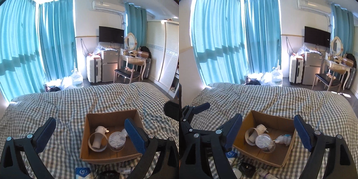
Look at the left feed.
Seen from the camera, which is farther off, the bed at 52,110 or the spot at 82,30?
the spot at 82,30
Where along the depth axis is the white plug adapter at 100,131, counting from the camera in mm? A rough figure will do.
roughly 326 mm
Estimate the camera's range to the open cardboard box at 86,138. (Unit: mm) A rough figure will do.
roughly 280 mm
